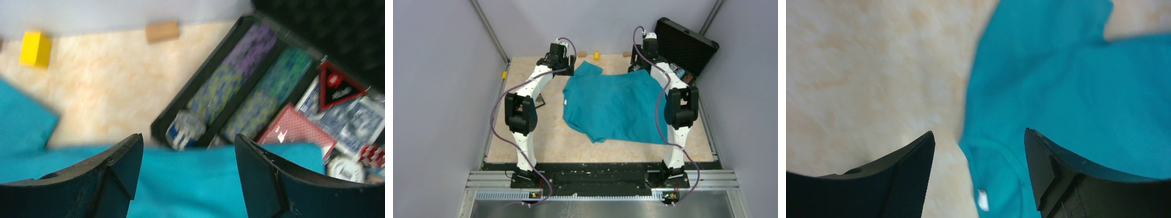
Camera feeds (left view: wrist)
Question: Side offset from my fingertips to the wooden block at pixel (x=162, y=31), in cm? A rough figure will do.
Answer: 4 cm to the left

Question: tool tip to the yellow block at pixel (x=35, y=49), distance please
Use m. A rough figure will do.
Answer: roughly 0.29 m

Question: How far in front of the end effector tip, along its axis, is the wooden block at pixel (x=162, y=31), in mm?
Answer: roughly 207 mm

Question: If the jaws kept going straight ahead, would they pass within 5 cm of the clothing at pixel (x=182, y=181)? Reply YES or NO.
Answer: NO

